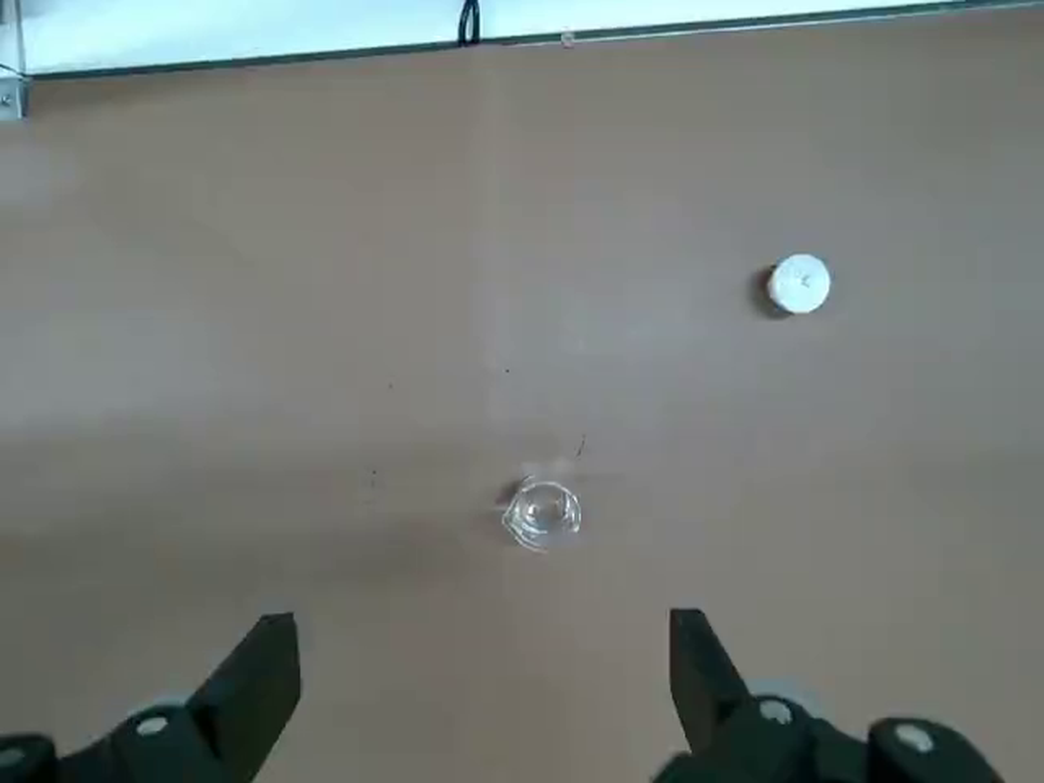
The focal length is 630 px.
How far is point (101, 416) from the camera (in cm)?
59.1
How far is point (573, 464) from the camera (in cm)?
58.8
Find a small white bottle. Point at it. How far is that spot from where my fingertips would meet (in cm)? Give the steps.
Where the fingertips would meet: at (489, 615), depth: about 15.6 cm
Small white bottle: at (796, 284), depth: about 55.6 cm
Ahead = object depth - fingertip depth = 55.6 - 15.6 = 40.0 cm
Right of the fingertips: about 25.0 cm
Down from the fingertips: about -15.2 cm
Straight-line distance = sqrt(ahead^2 + right^2 + down^2) = sqrt(40.0^2 + 25.0^2 + (-15.2)^2) = 49.6 cm
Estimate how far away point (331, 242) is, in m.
0.588
